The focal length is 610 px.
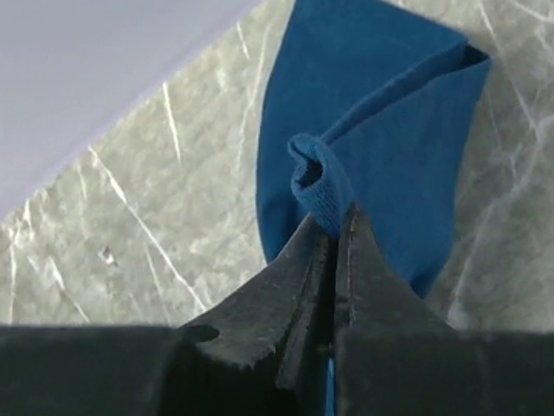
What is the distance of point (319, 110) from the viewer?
40.5cm

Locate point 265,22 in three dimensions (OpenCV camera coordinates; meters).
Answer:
(-0.009, -0.141, 0.454)

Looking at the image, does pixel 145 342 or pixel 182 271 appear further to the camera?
pixel 182 271

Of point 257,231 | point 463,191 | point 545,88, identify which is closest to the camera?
point 545,88

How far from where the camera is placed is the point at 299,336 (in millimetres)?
79

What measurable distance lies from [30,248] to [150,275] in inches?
5.20

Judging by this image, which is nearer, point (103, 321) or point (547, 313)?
point (547, 313)

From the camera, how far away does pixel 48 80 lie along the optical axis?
0.437 m

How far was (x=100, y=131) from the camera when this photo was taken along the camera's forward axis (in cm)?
53.2

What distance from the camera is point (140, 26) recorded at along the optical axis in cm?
42.5

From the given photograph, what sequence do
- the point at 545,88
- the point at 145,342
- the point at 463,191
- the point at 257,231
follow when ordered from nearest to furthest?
1. the point at 145,342
2. the point at 545,88
3. the point at 463,191
4. the point at 257,231

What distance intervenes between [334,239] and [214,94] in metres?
0.372

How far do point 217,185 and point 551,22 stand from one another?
271 mm

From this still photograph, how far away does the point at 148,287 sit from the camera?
0.519m

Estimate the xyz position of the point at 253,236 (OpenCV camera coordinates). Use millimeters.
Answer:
(-17, 21, 471)

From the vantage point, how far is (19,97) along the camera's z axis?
43.9cm

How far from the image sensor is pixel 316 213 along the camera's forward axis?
13.0cm

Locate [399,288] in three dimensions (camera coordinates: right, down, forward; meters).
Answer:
(0.019, 0.012, 0.094)

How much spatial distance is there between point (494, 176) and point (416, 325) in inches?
13.09

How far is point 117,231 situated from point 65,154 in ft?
0.274

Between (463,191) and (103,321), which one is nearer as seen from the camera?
(463,191)

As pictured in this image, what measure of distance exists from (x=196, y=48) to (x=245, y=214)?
0.137 meters

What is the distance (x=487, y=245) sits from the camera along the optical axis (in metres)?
0.389
